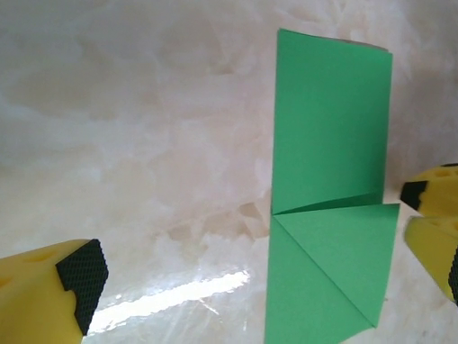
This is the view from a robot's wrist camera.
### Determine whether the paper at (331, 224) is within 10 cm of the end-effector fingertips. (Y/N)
N.

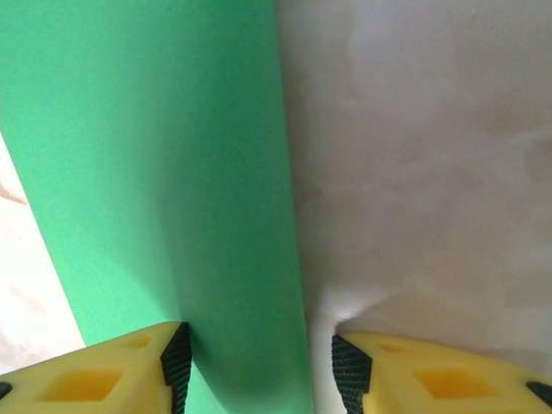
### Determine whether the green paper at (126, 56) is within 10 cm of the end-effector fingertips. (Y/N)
Y.

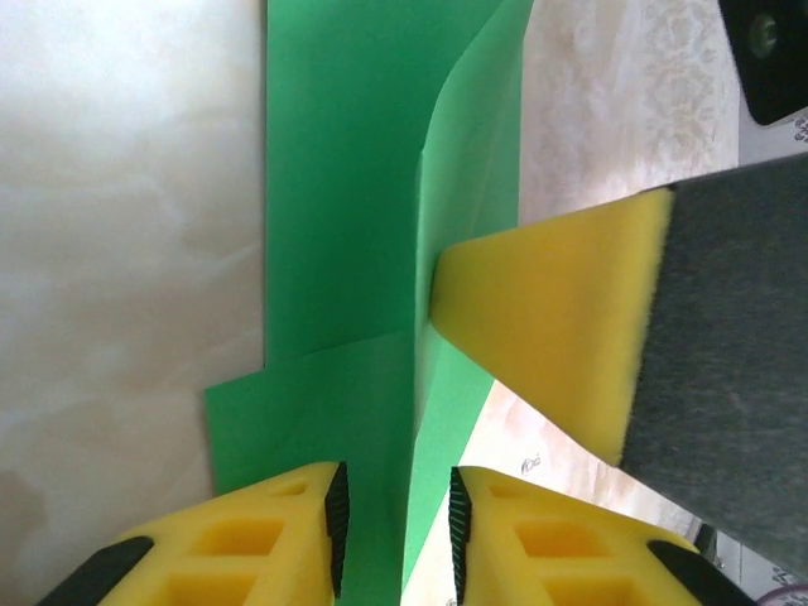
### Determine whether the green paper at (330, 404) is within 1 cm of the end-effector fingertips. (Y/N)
N.

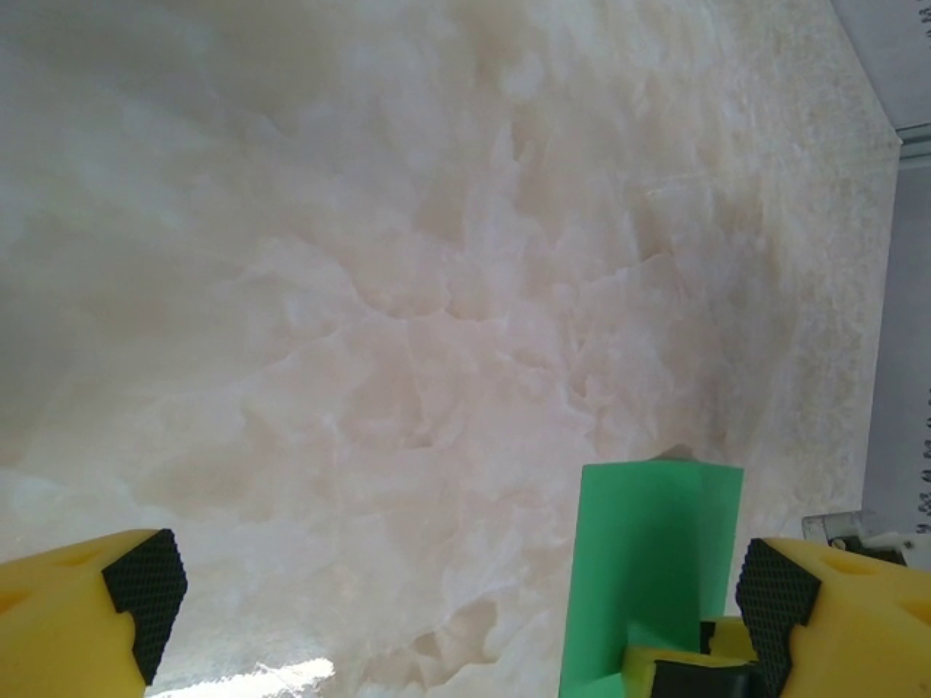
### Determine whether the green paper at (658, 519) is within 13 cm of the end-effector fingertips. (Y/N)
N.

